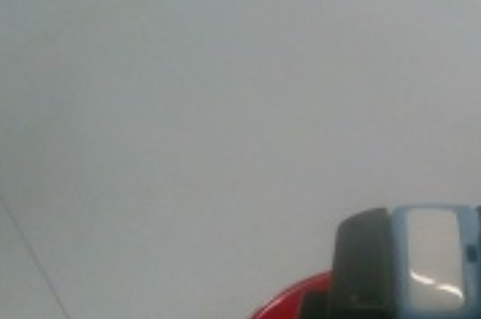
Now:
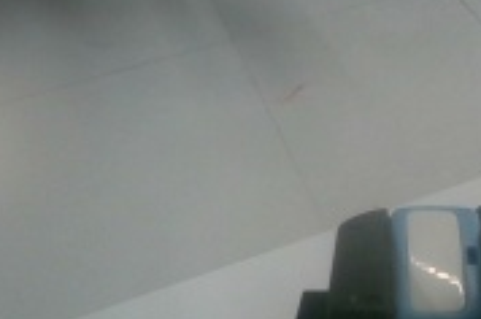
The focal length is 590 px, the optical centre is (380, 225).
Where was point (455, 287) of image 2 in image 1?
moved
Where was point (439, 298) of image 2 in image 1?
moved
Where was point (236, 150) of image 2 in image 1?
out of view
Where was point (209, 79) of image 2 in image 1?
out of view
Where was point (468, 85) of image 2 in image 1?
out of view
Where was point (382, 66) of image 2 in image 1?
out of view
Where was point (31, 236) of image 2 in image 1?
out of view
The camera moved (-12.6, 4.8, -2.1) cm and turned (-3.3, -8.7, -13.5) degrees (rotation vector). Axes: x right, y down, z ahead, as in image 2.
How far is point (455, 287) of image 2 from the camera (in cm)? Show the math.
Same point in image 1: it moved, so can't triangulate
Depth ≈ 8.8 cm
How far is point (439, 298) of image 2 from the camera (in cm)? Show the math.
Same point in image 1: it moved, so can't triangulate
Depth ≈ 8.7 cm
